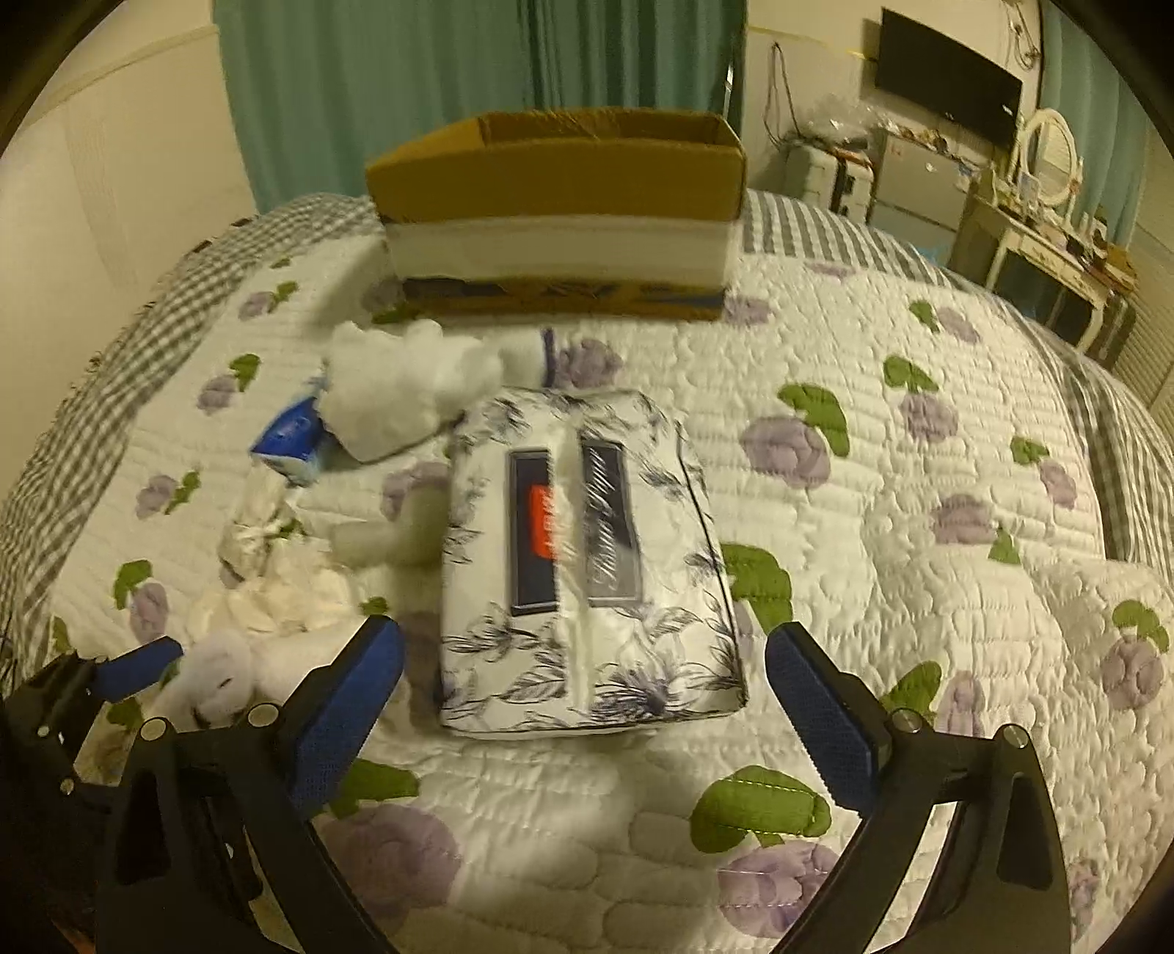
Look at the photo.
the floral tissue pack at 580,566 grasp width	81 mm.
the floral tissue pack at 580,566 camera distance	116 mm.
